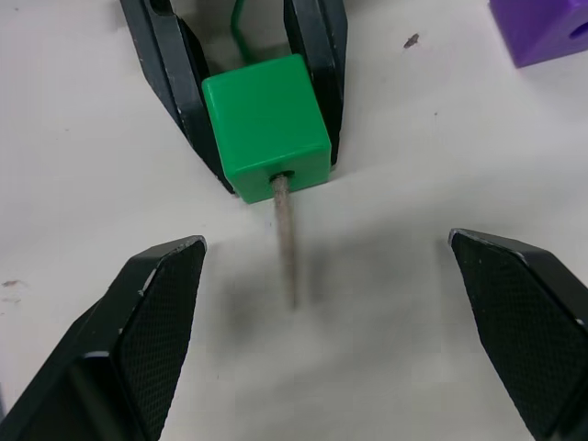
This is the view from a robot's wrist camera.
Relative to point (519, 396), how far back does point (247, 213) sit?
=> Around 1.6 inches
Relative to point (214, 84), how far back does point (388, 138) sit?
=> Around 0.9 inches
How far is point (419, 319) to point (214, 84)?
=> Around 3.4 inches
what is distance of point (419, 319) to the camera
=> Around 4.1 inches
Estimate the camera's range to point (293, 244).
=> Around 4.3 inches
